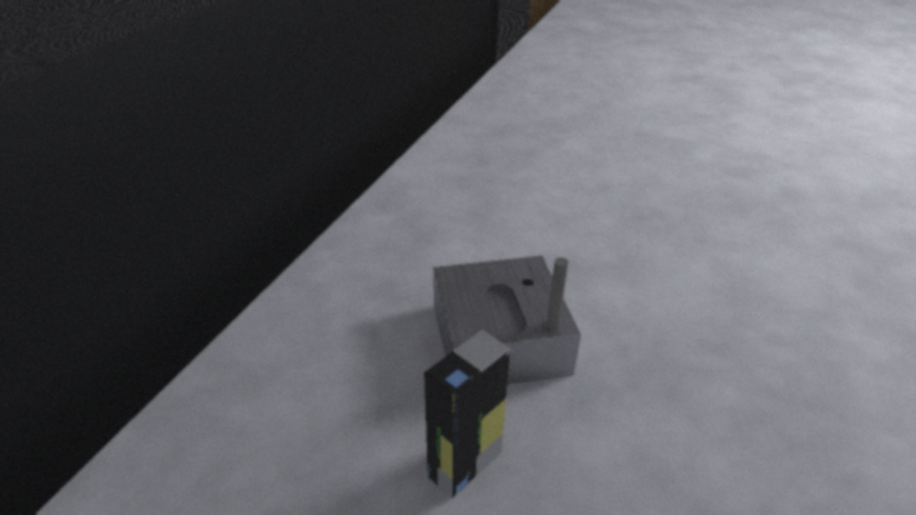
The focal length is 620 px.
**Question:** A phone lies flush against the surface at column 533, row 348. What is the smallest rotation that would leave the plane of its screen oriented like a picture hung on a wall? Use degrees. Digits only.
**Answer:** 1

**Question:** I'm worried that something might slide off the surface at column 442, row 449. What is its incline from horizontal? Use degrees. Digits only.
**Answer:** 90

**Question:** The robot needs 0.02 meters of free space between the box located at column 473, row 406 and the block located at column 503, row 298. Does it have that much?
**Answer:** Yes.

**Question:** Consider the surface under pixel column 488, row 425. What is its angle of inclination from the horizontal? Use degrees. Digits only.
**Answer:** 90

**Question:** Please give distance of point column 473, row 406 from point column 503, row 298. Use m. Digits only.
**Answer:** 0.14

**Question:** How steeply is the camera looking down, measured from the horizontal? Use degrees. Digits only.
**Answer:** 37

